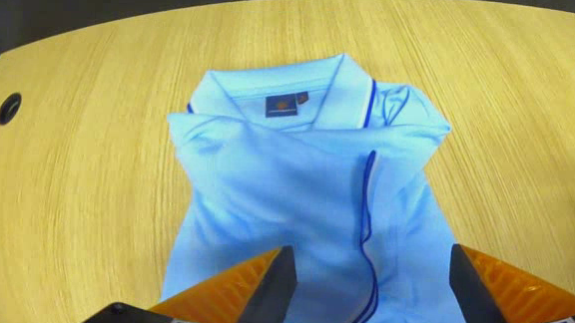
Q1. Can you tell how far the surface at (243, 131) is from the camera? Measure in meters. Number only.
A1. 0.25

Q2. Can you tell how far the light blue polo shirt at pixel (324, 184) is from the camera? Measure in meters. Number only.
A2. 0.24

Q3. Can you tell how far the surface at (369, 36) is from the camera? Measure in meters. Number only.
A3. 0.33

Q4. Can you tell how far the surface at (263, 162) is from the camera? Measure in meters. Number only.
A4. 0.25

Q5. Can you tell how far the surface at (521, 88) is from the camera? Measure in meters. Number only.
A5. 0.27

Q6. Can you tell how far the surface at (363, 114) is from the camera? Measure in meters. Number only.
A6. 0.27

